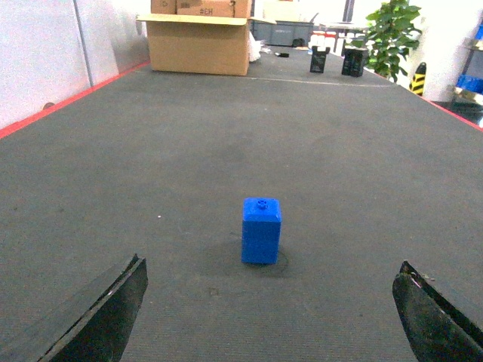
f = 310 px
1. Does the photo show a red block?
no
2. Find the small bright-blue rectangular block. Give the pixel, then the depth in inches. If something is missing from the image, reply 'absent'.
(260,230), 14.0 inches
